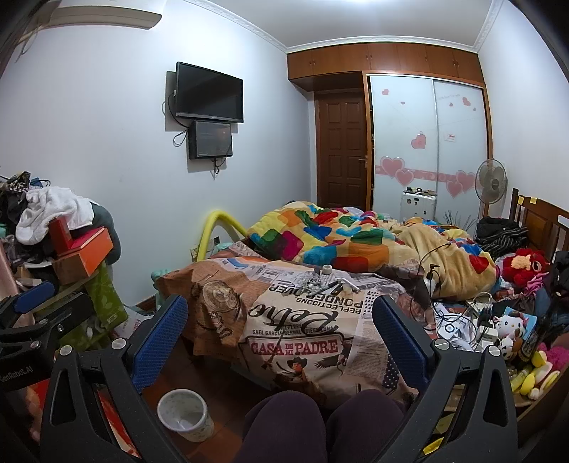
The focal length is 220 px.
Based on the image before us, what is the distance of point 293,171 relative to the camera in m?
2.856

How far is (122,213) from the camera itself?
109.0 centimetres

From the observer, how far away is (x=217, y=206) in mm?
1797

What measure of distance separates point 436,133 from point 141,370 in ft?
8.985

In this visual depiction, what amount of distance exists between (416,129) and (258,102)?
1756 mm

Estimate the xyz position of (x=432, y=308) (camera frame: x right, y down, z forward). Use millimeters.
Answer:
(548, 257, 606)

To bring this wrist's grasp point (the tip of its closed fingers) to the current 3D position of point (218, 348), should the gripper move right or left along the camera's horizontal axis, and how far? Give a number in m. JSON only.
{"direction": "left", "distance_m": 0.202}

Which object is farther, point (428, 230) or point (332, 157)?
point (332, 157)

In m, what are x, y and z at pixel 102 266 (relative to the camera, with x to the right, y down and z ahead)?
(-0.689, 0.121, 0.659)

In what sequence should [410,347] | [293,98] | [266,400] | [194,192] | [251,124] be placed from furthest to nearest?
[293,98]
[251,124]
[194,192]
[266,400]
[410,347]

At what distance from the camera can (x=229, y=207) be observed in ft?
6.295

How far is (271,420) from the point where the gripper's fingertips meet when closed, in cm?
31.7

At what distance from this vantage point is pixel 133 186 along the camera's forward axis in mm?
1126

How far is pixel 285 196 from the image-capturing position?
2755mm

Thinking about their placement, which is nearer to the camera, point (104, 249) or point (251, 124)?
point (104, 249)

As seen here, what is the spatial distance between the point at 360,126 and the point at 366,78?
2.836ft

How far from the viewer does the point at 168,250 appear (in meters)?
1.431

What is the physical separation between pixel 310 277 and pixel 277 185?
1.915m

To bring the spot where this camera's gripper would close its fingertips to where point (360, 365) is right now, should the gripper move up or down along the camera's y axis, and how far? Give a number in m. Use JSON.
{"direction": "down", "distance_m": 0.300}

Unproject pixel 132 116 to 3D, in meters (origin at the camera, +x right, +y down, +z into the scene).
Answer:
(-0.899, -0.733, 0.992)

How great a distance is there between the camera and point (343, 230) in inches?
46.45

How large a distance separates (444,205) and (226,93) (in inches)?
98.15

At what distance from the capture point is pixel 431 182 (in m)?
1.964

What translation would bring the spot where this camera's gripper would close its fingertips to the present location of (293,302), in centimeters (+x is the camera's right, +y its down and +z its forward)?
(4.9, 17.8, 54.7)

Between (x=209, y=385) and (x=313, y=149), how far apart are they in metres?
3.251

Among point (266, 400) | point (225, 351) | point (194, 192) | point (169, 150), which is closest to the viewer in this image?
point (266, 400)
